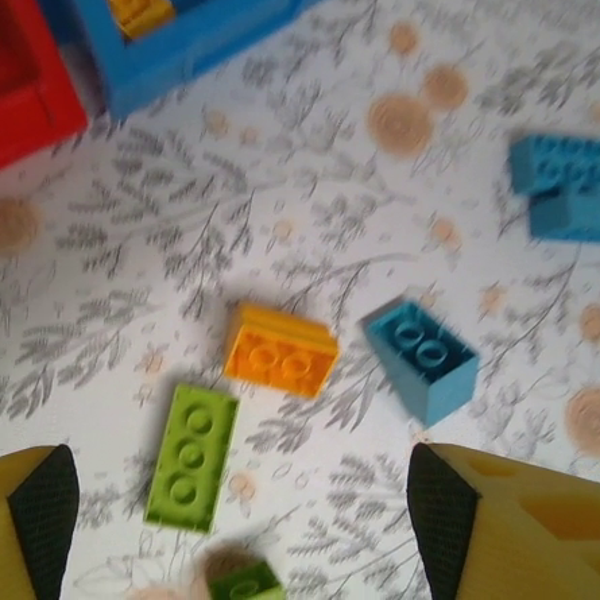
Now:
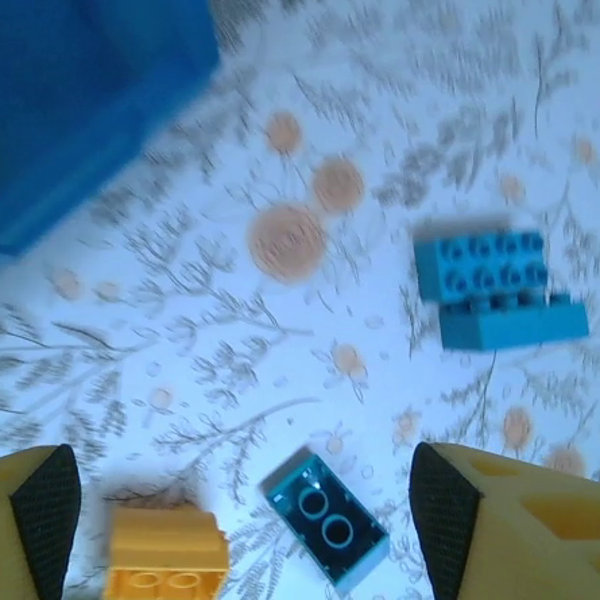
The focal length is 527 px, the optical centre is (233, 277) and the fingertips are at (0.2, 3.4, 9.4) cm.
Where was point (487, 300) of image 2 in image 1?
[576, 187]
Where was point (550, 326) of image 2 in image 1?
out of view
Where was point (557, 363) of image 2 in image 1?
out of view
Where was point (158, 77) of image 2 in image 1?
out of view
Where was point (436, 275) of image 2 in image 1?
[529, 165]
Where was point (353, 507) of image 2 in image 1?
[446, 338]
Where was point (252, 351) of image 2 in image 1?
[363, 207]
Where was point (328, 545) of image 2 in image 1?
[422, 364]
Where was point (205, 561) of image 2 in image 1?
[318, 342]
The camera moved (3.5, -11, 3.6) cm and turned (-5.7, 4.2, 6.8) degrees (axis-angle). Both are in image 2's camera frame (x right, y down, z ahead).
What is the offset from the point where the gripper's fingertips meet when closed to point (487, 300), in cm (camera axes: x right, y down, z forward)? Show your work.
Same point in image 1: (576, 187)
Lens distortion: small
Without the rotation = (576, 187) rotated by (5.7, -4.2, -6.8) degrees = (516, 100)
Shift in y = 100 - 300 = -200 px
Pixels from centre = 100 - 277 = -177 px
Depth = (focal length × move down - pixels from centre × move ahead) / shift = (527 × (-11) - (-177) × 3.6) / (-200) = (-5797 - (-637.2)) / (-200) = -5159.8 / (-200) = 25.8 cm
Right of the camera = (x - centre x) × depth / focal length = (487 - 233) × 25.8 / 527 = 12.4 cm
Down from the camera = (y - centre y) × depth / focal length = (300 - 277) × 25.8 / 527 = 1.1 cm
Offset = (right, down, depth) - fingertips = (12.4, 1.1, 25.8) - (0.2, 3.4, 9.4) = (12.2, -2.3, 16.4) cm
Between the fingers? no
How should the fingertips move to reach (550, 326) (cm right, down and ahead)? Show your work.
Same point in image 1: out of view, so can't triangulate
Estimated depth ≈ 25.6 cm
Right of the camera ≈ 15.6 cm
Down from the camera ≈ 2.4 cm
Offset = (right, down, depth) - fingertips = (15.6, 2.4, 25.6) - (0.2, 3.4, 9.4) = (15.4, -1.0, 16.2) cm
Between the fingers? no
